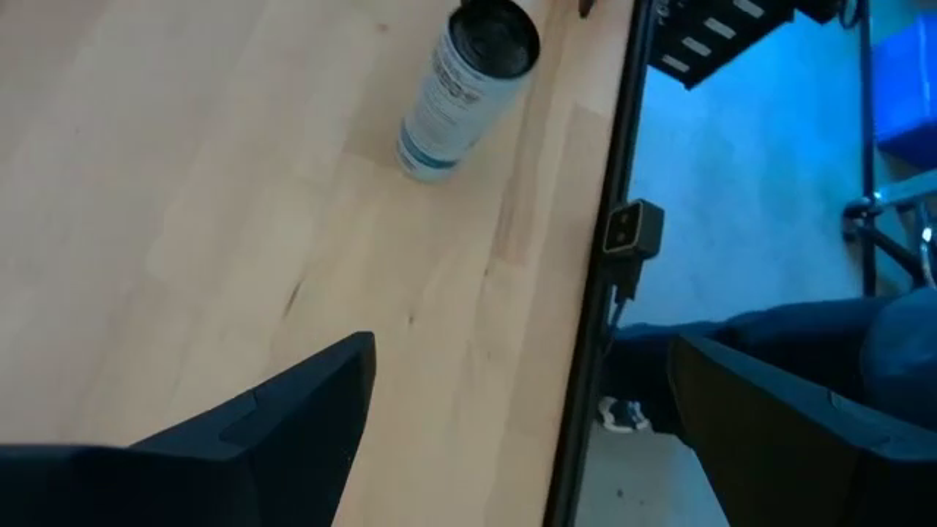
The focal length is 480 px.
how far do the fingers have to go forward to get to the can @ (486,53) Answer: ~189 millimeters.
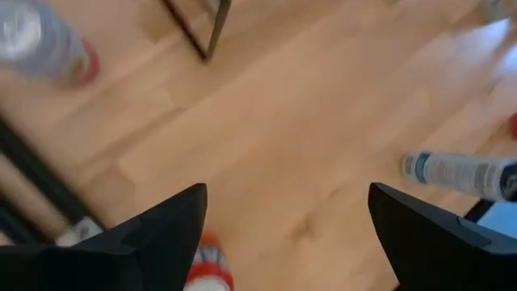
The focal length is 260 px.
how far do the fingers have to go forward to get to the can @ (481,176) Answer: ~206 millimeters.
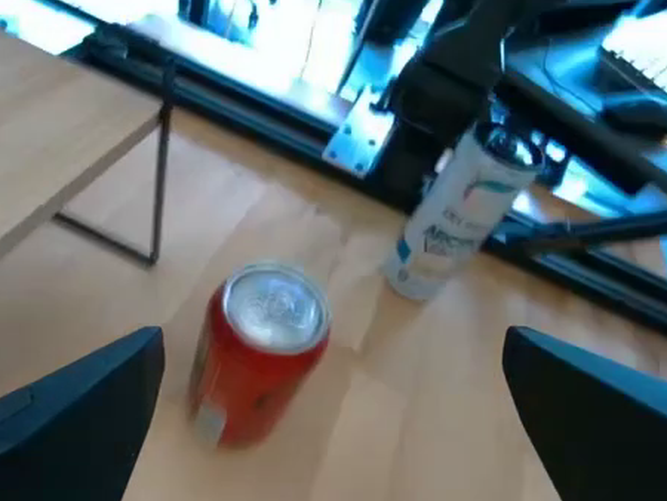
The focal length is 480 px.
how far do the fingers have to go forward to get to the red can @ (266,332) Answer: ~104 millimeters.
